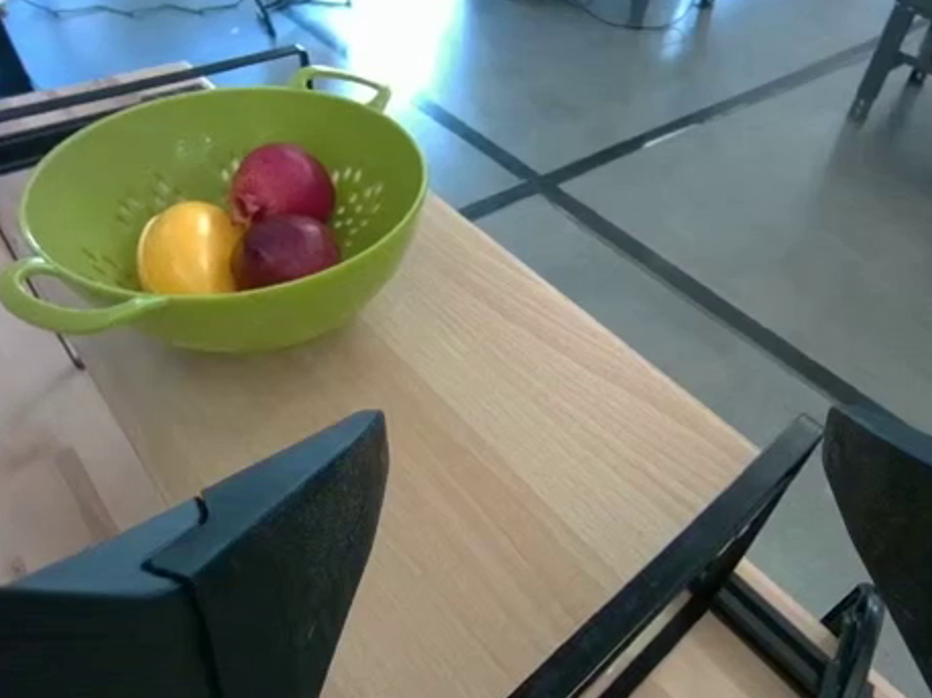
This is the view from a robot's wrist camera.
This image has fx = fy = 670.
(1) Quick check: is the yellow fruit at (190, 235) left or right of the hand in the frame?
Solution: left
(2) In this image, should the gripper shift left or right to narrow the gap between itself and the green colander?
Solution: left
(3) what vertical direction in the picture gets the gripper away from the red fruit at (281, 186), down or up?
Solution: down
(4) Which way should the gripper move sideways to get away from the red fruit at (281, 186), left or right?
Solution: right
